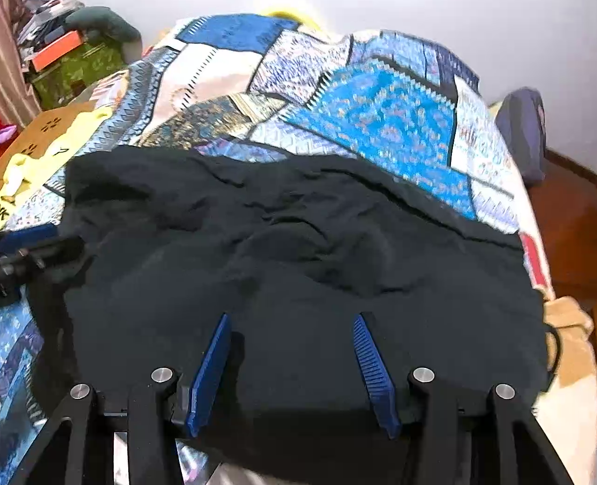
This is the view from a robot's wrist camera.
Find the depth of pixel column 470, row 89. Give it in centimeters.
45 cm
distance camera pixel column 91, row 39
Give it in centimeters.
91 cm
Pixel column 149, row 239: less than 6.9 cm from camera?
no
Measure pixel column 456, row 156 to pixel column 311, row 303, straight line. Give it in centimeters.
36 cm
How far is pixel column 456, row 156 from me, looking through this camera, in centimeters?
37 cm
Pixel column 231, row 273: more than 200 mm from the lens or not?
no
